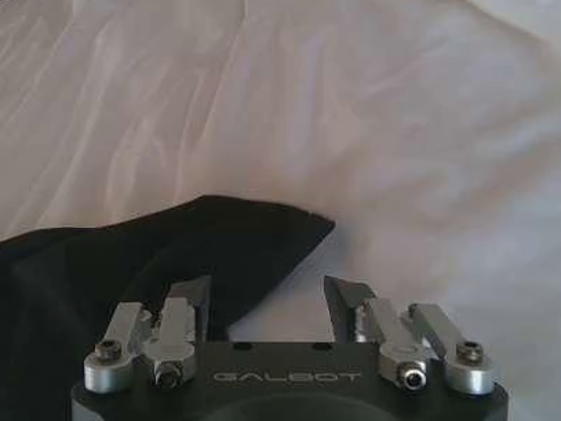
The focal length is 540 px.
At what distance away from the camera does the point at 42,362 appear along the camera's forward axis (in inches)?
12.20

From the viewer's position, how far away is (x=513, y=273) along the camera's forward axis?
0.230 m

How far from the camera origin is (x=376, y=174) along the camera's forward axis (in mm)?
298

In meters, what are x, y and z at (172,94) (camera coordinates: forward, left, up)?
(0.459, 0.094, 0.101)

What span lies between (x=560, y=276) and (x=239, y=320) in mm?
145

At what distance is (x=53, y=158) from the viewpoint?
508 mm

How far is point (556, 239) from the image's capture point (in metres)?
0.231

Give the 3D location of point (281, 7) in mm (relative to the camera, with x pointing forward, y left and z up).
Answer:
(480, -1, 185)

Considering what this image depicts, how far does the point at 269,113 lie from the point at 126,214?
12.5 cm

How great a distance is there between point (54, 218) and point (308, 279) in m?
0.256

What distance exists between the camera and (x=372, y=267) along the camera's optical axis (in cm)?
26.1

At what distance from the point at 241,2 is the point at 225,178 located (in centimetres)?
28.5

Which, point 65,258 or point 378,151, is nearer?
point 378,151

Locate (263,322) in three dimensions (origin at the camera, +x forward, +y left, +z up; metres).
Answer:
(0.269, 0.008, -0.054)

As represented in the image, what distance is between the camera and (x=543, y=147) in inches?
10.36

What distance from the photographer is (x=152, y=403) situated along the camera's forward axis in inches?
4.57

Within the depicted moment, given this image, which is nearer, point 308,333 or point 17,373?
point 308,333

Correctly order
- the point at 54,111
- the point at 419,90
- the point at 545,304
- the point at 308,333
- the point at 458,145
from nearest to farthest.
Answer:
1. the point at 545,304
2. the point at 308,333
3. the point at 458,145
4. the point at 419,90
5. the point at 54,111

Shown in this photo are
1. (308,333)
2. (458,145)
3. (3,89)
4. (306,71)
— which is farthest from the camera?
(3,89)

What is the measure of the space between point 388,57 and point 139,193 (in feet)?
0.650

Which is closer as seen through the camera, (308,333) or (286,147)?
(308,333)

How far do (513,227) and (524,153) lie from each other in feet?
0.142

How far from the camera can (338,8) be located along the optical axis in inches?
16.75
